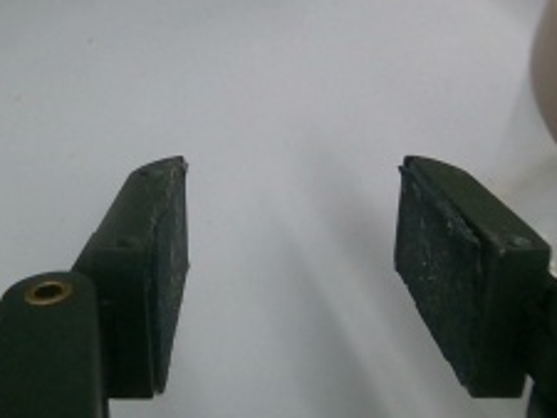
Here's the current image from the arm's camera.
camera depth of pixel (18, 8) = 255 millimetres
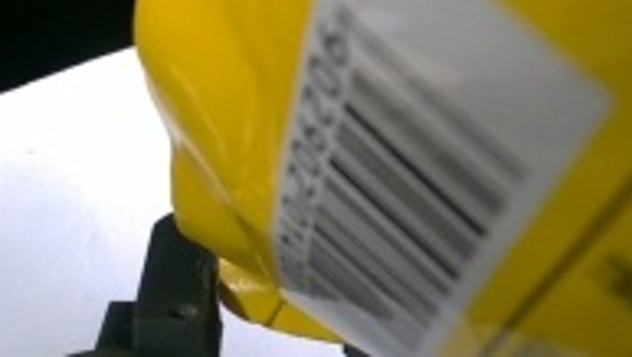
camera depth of pixel (86, 299) = 255 millimetres
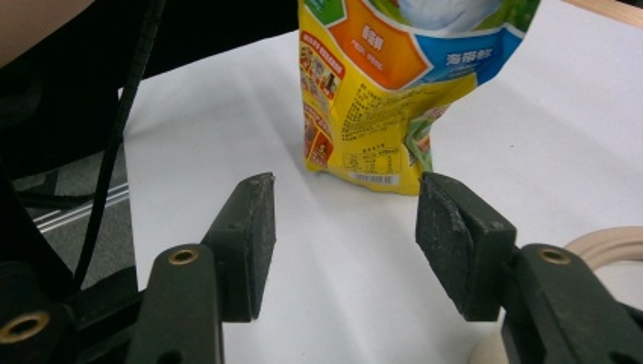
camera depth of pixel (420, 111) = 182 millimetres
